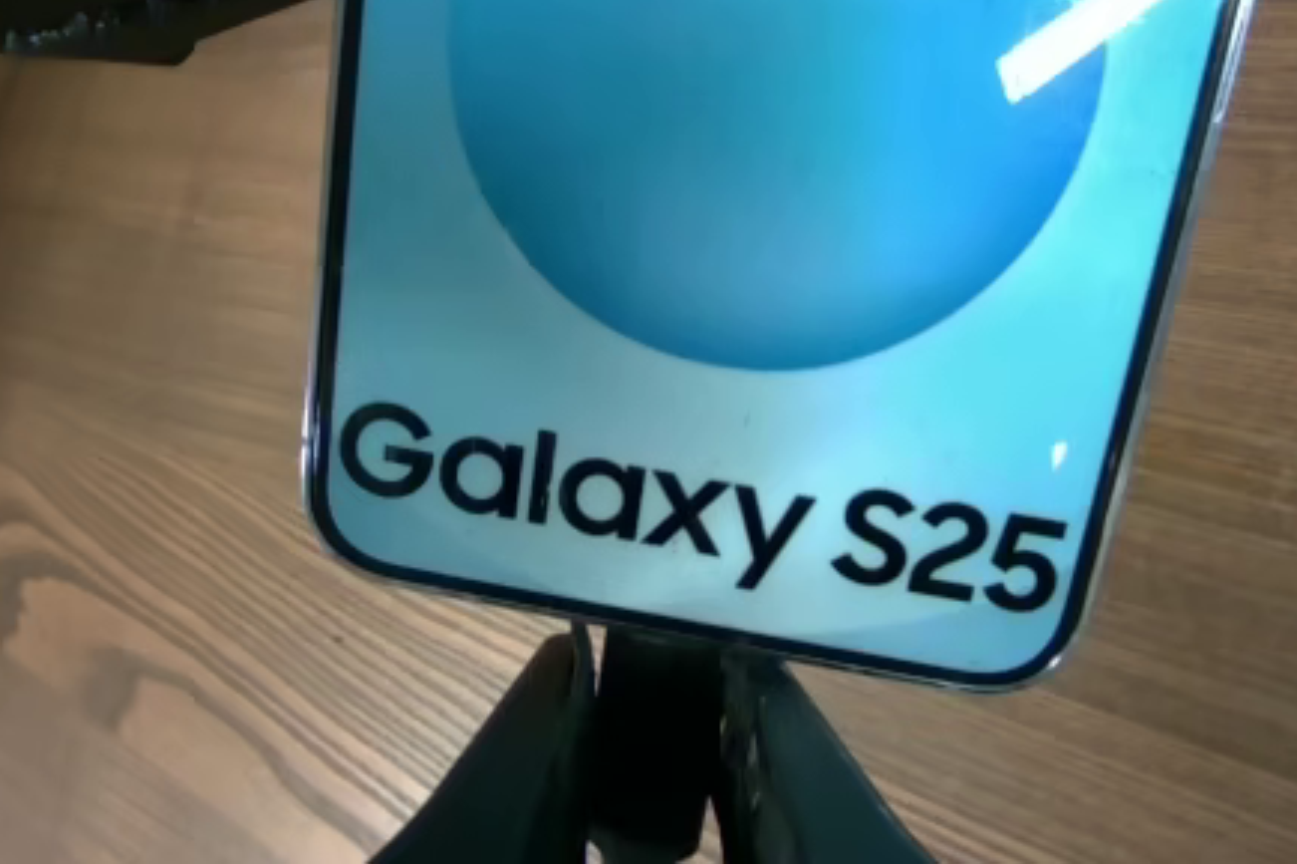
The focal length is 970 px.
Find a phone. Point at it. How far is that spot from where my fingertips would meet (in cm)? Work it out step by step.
Where the fingertips would meet: pixel (660, 679), depth ≈ 9.5 cm
Phone: pixel (781, 97), depth ≈ 7.8 cm
Forward = object depth - fingertip depth = 7.8 - 9.5 = -1.7 cm
Right of the fingertips ≈ 1.0 cm
Down from the fingertips ≈ -5.3 cm
Distance = sqrt(forward^2 + right^2 + down^2) = sqrt((-1.7)^2 + 1.0^2 + (-5.3)^2) = 5.7 cm
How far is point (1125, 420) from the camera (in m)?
0.079
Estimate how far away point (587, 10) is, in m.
0.078
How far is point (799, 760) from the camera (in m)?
0.067
